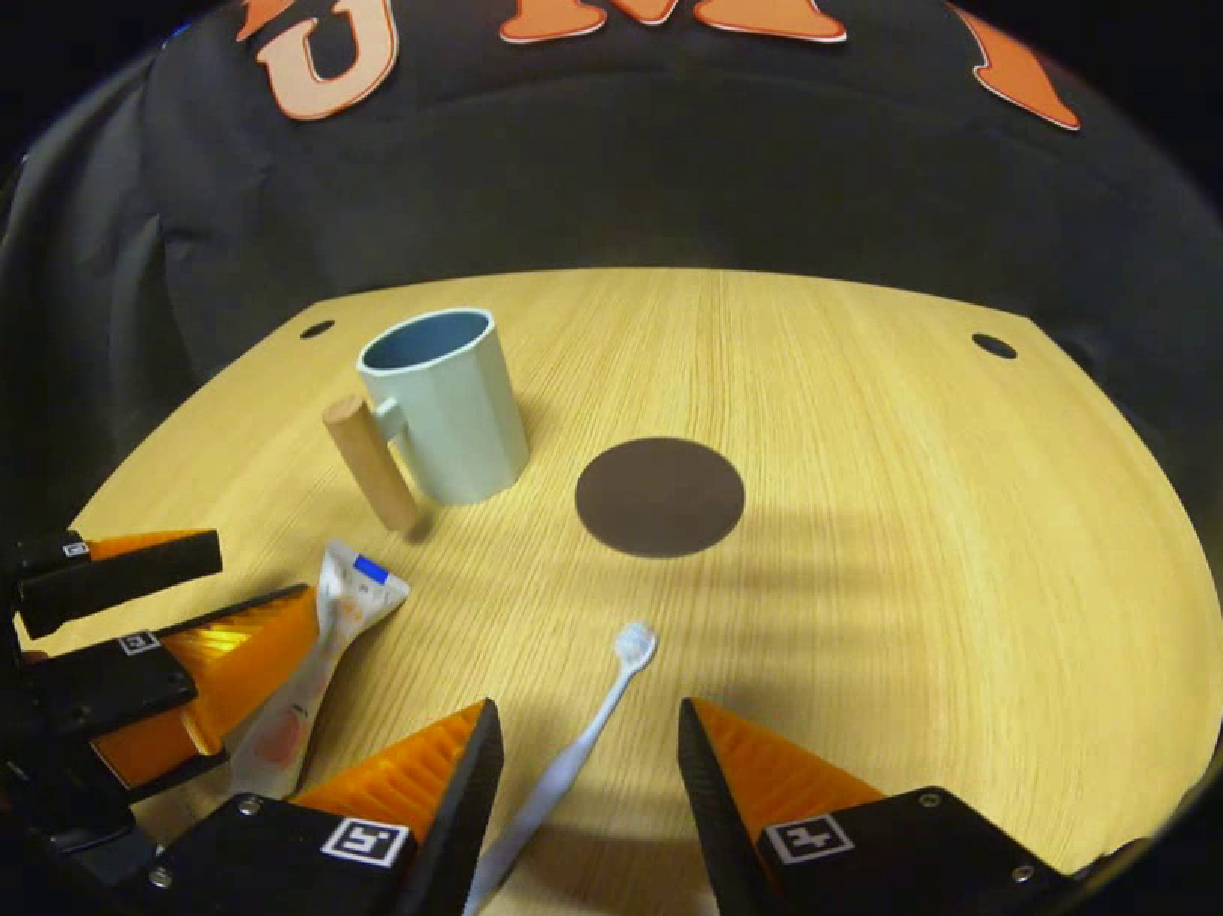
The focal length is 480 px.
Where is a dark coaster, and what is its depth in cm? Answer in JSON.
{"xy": [660, 495], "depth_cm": 23.6}
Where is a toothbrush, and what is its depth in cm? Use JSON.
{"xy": [563, 770], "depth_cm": 14.4}
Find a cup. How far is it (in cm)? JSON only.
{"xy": [443, 400], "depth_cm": 20.3}
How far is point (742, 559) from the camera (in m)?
0.204
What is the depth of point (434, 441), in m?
0.218
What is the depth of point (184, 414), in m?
0.444
